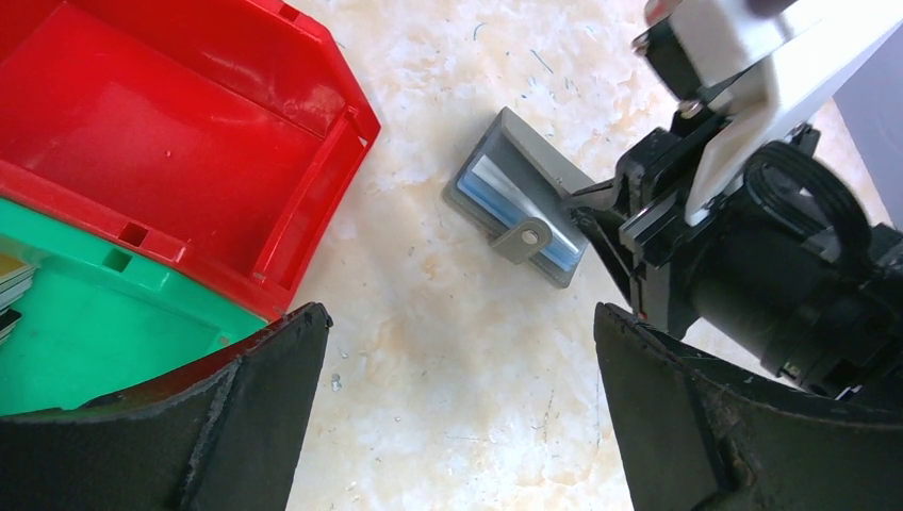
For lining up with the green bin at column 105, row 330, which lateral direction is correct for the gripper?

left

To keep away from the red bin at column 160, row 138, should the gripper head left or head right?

right

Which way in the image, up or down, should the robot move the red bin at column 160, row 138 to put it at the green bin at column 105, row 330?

down

